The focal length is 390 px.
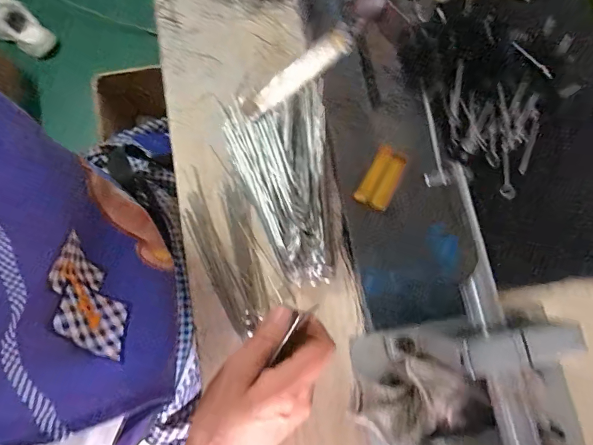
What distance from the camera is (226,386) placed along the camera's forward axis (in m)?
0.261

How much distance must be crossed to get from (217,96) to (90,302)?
264 mm

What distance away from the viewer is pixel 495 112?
370 millimetres

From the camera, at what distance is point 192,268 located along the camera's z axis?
39.2cm

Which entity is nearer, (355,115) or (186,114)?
(355,115)

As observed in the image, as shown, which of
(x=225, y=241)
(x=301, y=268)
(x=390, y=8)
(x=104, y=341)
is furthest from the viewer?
(x=225, y=241)

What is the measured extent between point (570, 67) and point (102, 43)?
2.744ft

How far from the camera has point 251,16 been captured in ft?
1.459

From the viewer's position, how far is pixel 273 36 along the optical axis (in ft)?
1.426

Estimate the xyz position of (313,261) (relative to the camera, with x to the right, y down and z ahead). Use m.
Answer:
(0.015, 0.035, 0.358)

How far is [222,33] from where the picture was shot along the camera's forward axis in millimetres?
439

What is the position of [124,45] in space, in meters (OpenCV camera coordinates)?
(-0.361, -0.372, 0.821)

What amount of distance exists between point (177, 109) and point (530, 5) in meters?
0.384

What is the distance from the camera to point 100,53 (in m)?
0.833

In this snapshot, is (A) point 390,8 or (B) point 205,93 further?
(B) point 205,93

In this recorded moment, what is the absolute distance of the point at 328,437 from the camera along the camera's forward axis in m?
0.364

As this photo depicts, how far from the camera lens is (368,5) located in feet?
0.856

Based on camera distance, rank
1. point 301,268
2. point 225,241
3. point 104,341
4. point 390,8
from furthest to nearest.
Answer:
point 225,241
point 301,268
point 390,8
point 104,341

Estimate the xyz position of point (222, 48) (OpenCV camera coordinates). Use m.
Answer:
(-0.083, -0.193, 0.433)

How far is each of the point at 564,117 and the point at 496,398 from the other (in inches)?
11.53

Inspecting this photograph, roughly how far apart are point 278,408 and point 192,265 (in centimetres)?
18.8

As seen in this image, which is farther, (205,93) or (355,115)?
(205,93)

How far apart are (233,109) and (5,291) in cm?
28.9
